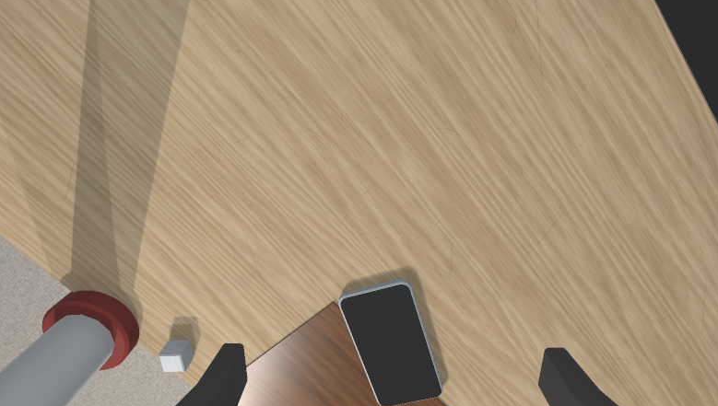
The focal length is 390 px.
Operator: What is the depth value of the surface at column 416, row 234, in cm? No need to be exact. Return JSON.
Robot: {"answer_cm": 37}
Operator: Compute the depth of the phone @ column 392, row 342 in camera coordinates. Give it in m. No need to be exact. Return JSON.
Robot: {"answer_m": 0.41}
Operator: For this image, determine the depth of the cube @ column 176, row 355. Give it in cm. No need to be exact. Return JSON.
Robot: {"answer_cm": 41}
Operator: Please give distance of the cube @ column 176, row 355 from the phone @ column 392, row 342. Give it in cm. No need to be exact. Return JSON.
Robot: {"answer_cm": 23}
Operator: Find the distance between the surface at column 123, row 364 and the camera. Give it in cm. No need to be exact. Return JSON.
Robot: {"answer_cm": 165}
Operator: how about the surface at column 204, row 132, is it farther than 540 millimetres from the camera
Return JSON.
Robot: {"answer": false}
